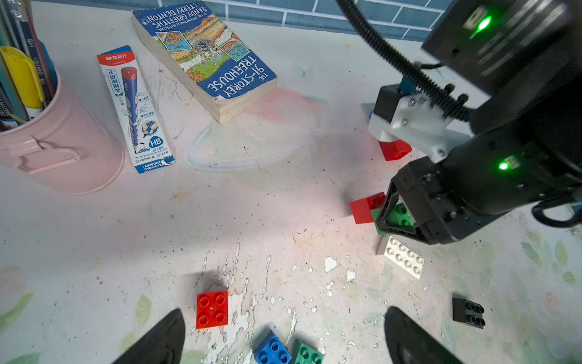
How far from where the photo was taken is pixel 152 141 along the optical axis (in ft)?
0.919

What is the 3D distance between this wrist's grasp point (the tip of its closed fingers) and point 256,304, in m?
0.186

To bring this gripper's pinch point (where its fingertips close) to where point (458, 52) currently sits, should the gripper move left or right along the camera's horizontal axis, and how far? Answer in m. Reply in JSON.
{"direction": "right", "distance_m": 0.092}

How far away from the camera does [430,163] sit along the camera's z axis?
175 mm

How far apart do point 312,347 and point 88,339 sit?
250 millimetres

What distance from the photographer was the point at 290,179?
32.5cm

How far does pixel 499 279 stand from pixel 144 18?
2.331ft

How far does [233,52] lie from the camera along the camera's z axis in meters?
0.343

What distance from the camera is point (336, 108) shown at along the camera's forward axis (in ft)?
1.293

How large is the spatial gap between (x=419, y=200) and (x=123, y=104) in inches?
14.86

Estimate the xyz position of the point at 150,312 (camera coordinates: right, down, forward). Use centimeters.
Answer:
(-15.4, 12.6, 23.4)

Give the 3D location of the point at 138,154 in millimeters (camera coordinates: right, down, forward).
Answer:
(-194, -50, 272)

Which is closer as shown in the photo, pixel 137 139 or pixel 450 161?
pixel 450 161

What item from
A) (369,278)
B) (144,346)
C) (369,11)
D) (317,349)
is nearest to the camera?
(144,346)

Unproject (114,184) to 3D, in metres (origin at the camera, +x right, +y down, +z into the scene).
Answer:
(-0.221, -0.012, 0.266)

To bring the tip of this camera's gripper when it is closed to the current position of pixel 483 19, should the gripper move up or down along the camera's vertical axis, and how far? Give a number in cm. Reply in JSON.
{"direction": "up", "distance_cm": 12.8}

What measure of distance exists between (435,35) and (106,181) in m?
0.348

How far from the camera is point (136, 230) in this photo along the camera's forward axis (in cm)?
25.6

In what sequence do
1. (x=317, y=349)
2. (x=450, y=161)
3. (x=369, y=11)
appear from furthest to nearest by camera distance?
(x=369, y=11) > (x=317, y=349) > (x=450, y=161)

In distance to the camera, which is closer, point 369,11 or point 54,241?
point 54,241

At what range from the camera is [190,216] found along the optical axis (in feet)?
0.902

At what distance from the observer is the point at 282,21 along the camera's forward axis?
0.456 meters

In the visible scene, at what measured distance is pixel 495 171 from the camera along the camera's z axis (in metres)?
0.133

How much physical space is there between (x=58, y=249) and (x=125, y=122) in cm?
16.4

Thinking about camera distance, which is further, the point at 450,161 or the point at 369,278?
the point at 369,278

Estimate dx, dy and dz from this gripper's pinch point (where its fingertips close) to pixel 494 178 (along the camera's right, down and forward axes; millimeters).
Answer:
(137, -61, 38)

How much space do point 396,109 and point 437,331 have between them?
314mm
